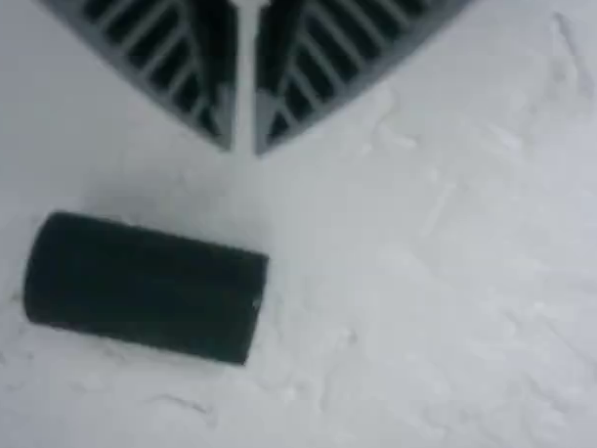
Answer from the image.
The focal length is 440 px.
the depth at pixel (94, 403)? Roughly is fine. roughly 6in
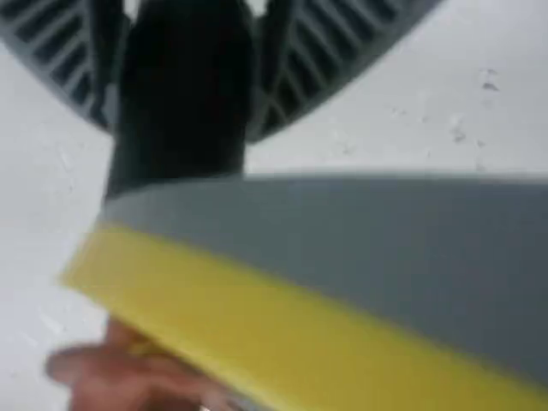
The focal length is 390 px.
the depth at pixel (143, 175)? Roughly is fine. roughly 3in
